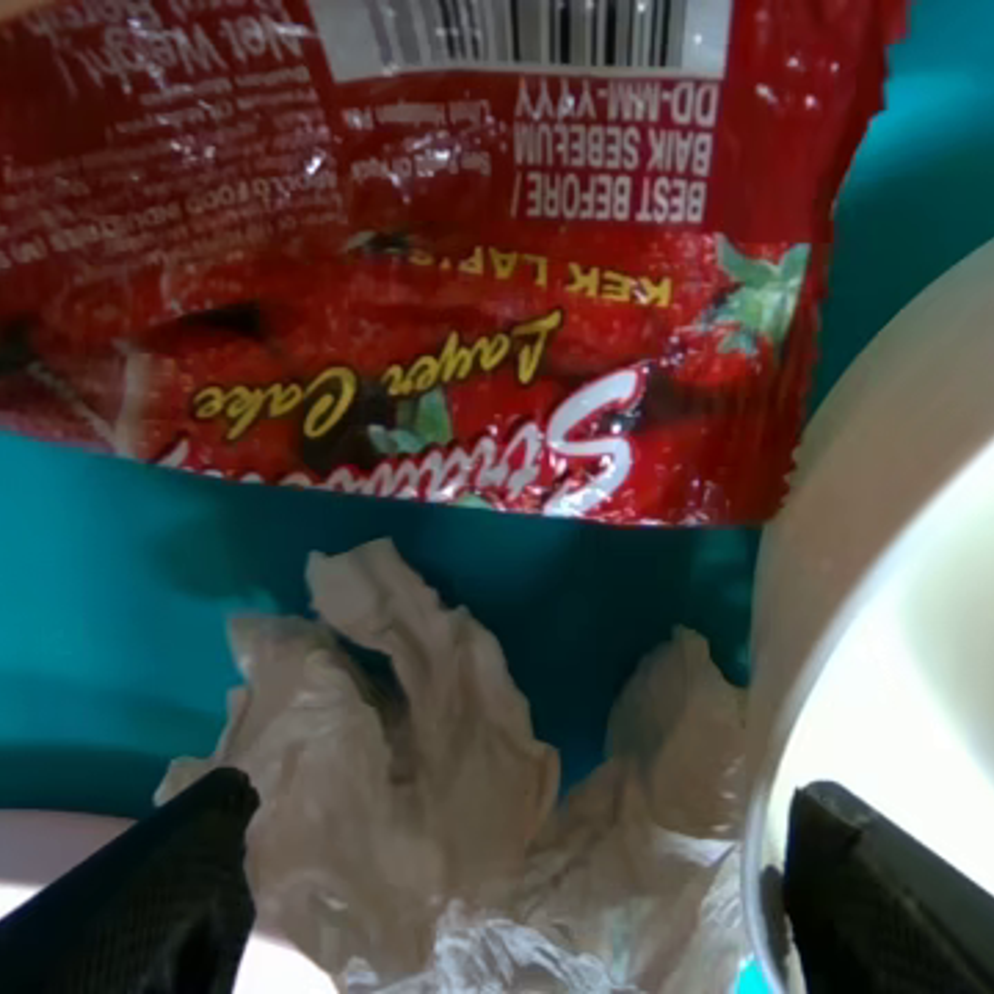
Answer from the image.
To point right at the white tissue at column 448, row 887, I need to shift 0.9 cm to the left and 1.6 cm down.
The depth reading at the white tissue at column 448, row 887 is 10.6 cm.
